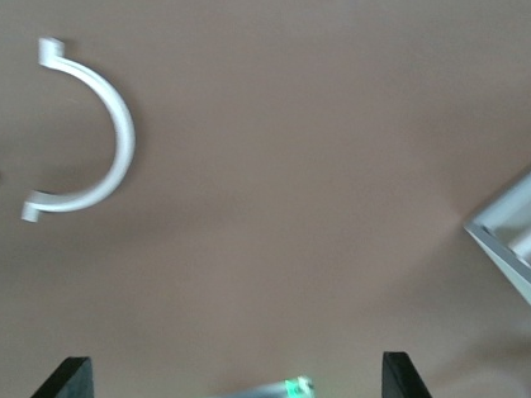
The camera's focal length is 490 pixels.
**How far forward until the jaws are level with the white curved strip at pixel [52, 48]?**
Still 32.8 centimeters.

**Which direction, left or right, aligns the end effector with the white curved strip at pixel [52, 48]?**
Left.

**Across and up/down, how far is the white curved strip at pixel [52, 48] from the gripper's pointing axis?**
Shift 20.4 centimeters to the left and 16.3 centimeters up.

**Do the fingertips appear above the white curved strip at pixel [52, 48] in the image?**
No.

